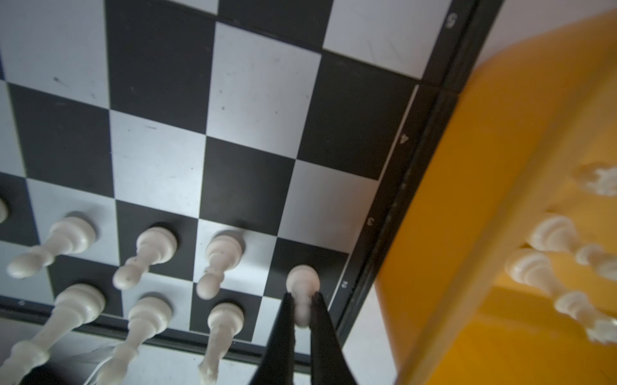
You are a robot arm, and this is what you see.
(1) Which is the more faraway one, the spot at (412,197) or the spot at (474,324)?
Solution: the spot at (474,324)
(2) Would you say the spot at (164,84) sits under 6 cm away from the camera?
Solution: no
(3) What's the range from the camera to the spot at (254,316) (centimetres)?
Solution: 11.7 cm
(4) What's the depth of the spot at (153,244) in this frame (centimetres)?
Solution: 9.2 cm
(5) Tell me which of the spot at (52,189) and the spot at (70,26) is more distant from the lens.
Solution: the spot at (52,189)
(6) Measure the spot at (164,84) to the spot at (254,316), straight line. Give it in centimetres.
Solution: 11.1 cm
